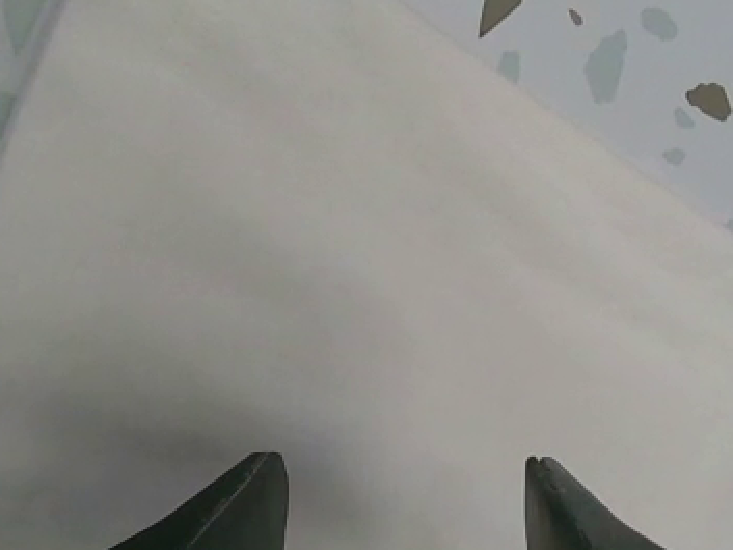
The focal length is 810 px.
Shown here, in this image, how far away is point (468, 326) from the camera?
0.682ft

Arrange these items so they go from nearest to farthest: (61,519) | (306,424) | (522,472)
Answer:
(61,519), (306,424), (522,472)

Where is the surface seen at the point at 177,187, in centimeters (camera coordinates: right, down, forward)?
(-4.0, -1.8, 17.9)

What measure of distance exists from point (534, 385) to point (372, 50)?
0.10 metres

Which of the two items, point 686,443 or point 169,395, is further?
point 686,443

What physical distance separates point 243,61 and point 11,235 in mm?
61

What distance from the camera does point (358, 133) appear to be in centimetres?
19.6

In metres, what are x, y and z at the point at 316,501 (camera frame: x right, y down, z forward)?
(-0.012, 0.054, 0.191)

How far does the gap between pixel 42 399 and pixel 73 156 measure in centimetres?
4.9

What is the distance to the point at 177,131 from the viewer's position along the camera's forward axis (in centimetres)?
17.9

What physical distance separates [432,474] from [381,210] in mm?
68

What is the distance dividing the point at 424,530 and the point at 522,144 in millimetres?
104

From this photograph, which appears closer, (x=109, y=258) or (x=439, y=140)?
(x=109, y=258)

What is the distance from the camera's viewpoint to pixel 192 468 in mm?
180

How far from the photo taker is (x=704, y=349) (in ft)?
0.80

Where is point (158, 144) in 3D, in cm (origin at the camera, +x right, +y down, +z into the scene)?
(-4.3, -2.7, 17.8)

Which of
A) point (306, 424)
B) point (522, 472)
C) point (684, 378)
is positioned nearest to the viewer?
point (306, 424)

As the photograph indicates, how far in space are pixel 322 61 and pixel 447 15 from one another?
0.119ft

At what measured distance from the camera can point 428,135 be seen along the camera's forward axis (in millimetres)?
203

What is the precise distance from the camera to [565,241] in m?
0.22

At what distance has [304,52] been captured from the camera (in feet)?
0.62

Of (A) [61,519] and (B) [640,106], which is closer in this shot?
(A) [61,519]

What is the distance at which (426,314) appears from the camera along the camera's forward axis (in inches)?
8.00
